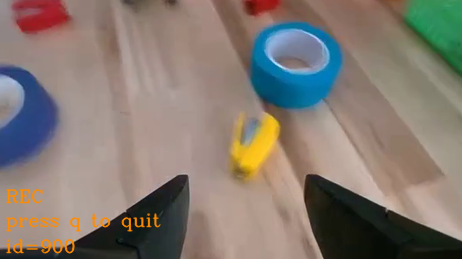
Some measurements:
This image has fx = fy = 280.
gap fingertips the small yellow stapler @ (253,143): 5 cm
